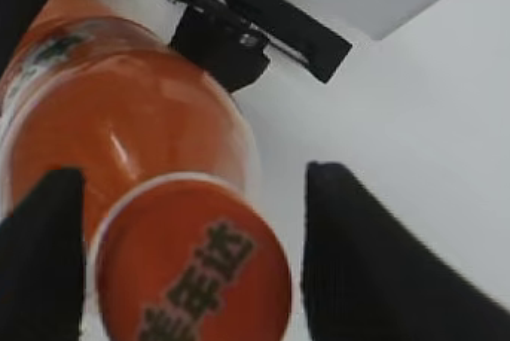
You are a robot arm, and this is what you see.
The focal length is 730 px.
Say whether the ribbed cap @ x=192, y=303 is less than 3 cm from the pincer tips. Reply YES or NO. YES
